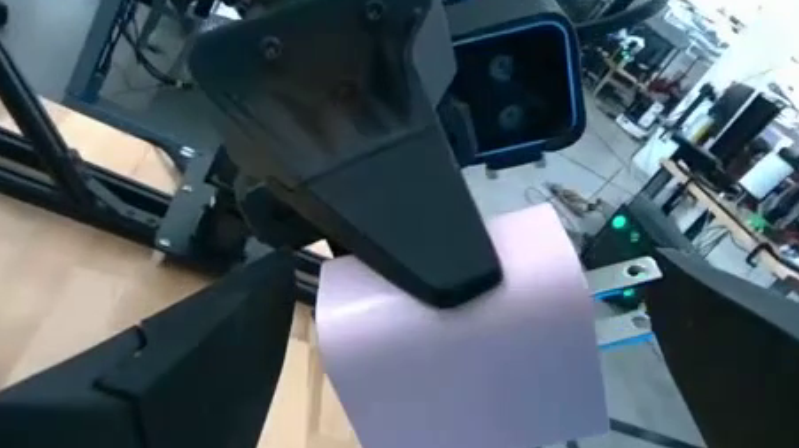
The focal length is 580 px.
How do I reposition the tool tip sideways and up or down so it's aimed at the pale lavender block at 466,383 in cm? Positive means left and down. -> (+0.4, +0.5)
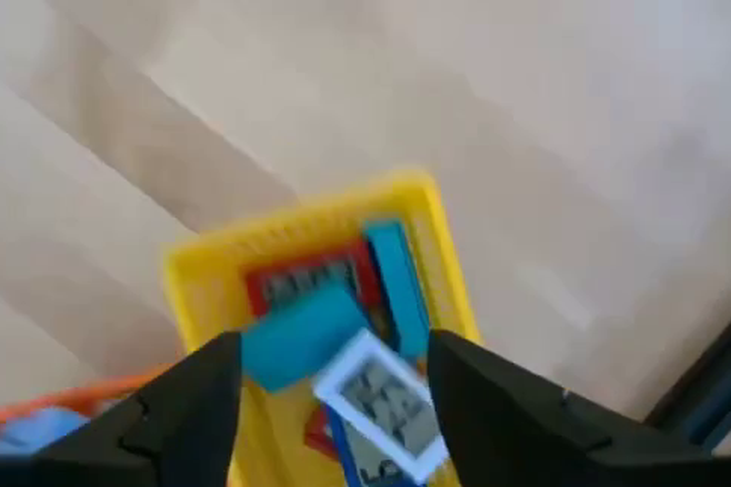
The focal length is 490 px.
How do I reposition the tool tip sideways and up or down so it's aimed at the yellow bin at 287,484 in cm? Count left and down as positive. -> (+1.4, +13.5)
